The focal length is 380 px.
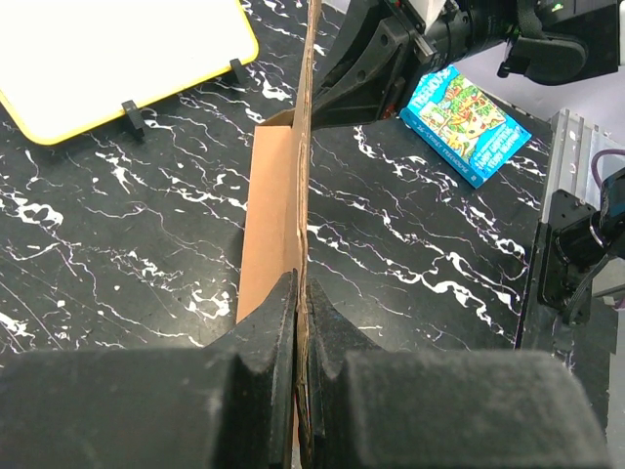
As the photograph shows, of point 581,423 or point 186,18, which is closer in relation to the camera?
point 581,423

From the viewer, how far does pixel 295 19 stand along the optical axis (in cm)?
60.3

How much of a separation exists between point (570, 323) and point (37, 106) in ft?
2.148

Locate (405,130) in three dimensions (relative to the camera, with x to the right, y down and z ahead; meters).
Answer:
(0.145, -0.154, 0.554)

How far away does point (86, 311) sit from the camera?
353 millimetres

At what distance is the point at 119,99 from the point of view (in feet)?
1.373

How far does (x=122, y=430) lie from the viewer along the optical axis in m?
0.029

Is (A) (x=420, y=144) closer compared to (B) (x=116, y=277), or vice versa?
(B) (x=116, y=277)

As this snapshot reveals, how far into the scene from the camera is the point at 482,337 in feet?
1.446

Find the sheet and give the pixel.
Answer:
(292, 185)

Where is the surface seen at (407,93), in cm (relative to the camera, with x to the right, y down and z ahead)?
(8.5, -11.9, 31.6)

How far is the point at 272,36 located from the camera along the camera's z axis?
57.2 centimetres

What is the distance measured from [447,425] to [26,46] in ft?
1.599

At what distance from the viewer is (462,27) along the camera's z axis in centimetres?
30.1

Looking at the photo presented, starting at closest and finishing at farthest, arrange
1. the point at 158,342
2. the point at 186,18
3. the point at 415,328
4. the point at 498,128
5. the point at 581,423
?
the point at 581,423
the point at 158,342
the point at 415,328
the point at 186,18
the point at 498,128

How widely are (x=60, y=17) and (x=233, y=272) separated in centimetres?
31.4

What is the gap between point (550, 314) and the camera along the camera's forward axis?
1.566 ft

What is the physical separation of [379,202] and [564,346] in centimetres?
28.6
